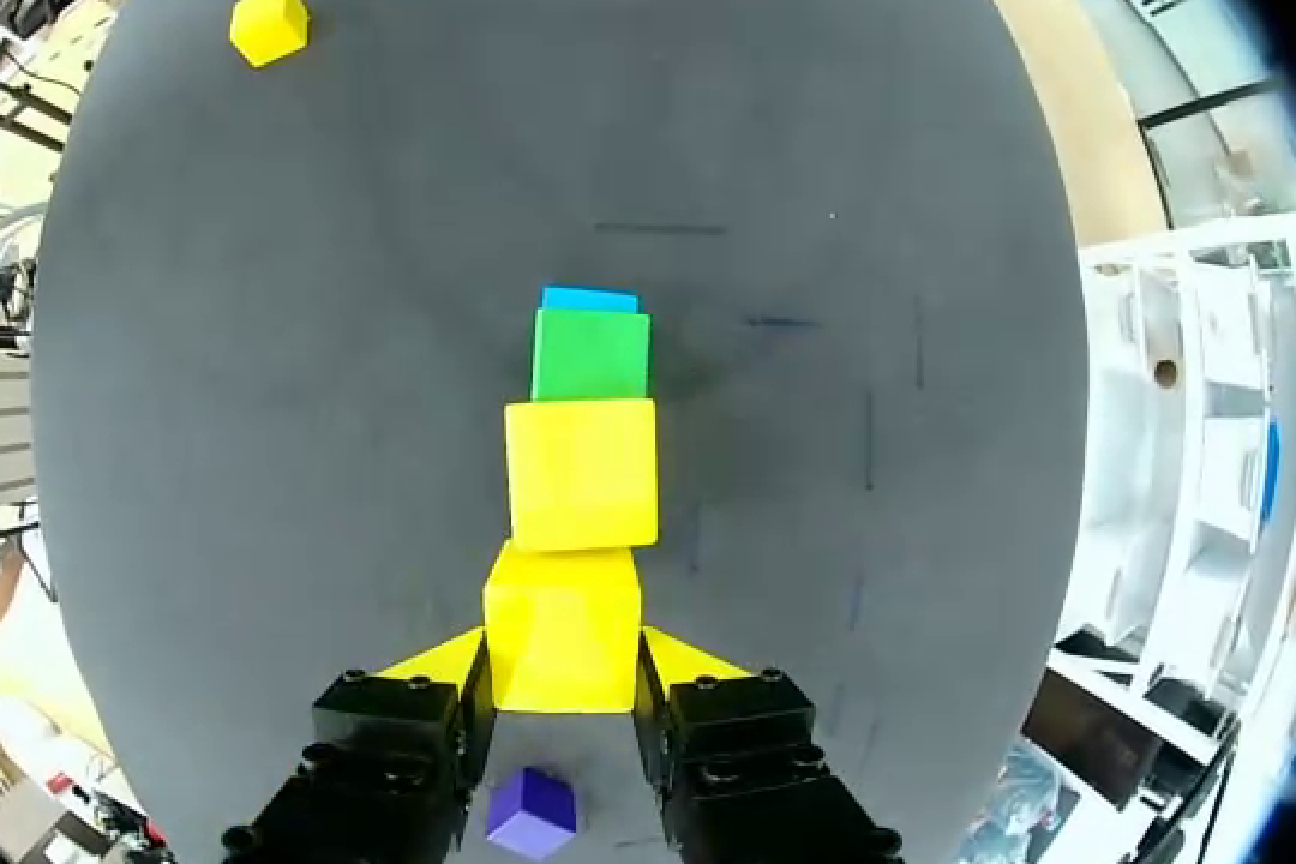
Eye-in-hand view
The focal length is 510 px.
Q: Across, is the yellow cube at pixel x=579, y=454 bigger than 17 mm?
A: yes
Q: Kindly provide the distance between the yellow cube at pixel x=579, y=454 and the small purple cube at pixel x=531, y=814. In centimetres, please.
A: 17.2 cm
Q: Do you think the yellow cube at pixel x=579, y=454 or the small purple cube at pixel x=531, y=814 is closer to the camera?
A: the yellow cube
